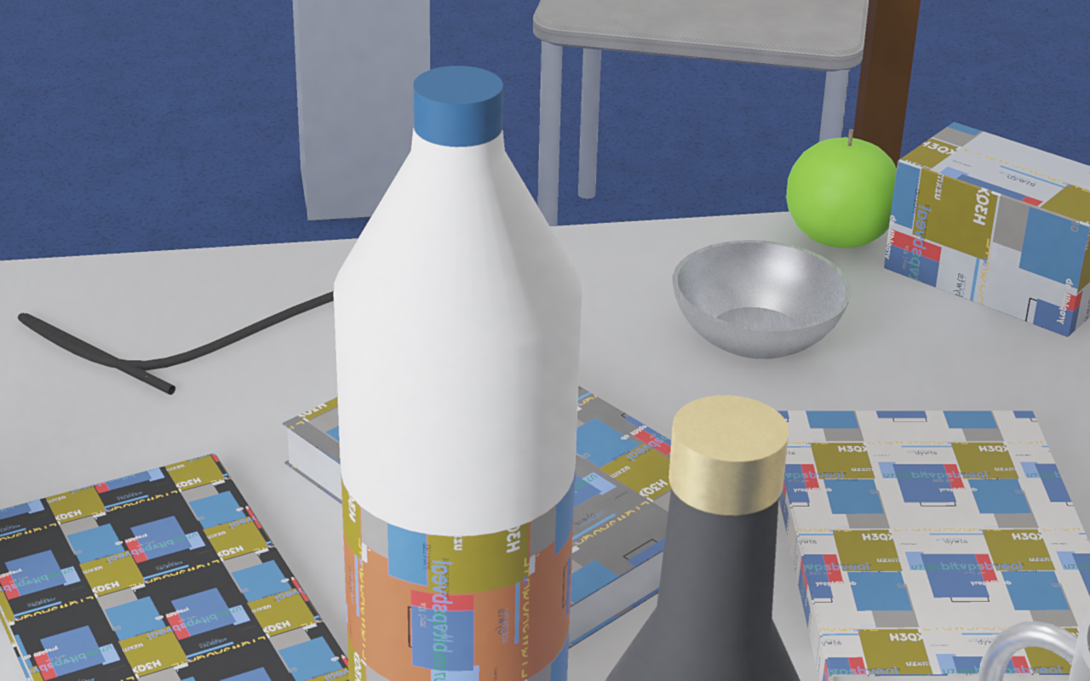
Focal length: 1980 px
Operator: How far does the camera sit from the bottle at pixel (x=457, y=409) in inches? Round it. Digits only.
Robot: 27
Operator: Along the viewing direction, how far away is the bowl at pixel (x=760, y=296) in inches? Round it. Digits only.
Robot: 45
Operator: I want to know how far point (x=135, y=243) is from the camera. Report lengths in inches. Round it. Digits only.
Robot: 119
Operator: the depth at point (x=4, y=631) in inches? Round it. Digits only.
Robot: 35
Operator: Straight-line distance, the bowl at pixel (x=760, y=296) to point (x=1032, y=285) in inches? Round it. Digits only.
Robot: 6
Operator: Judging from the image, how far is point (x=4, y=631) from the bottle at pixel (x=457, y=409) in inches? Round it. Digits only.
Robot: 13
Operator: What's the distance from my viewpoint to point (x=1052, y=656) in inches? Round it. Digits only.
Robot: 34
